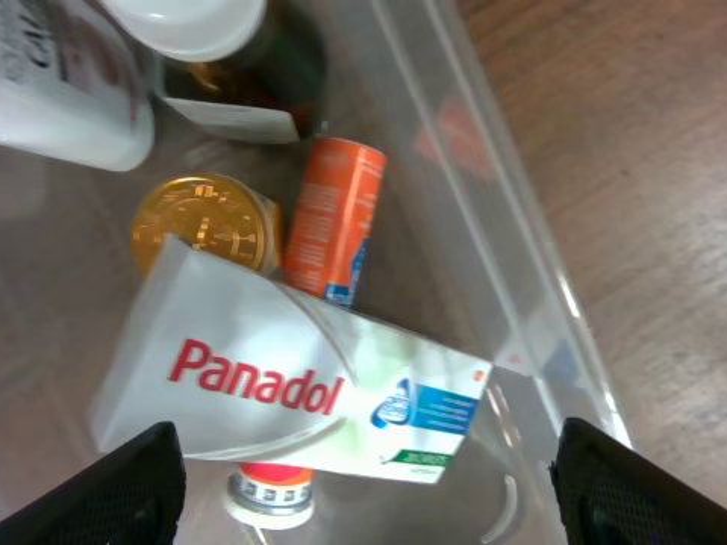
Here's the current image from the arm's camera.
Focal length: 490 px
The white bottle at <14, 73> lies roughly 0.12 metres from the fingertips.
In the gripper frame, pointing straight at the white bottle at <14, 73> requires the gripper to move up.
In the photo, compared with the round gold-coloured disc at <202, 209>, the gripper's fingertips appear lower.
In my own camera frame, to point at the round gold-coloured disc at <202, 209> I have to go up.
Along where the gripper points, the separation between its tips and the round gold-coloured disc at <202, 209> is 0.07 metres.
